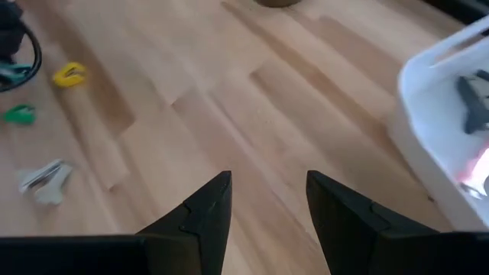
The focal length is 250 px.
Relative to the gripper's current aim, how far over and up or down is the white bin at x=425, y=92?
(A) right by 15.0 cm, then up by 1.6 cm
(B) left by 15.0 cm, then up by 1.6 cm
A
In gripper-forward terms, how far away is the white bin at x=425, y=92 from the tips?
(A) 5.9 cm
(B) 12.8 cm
B
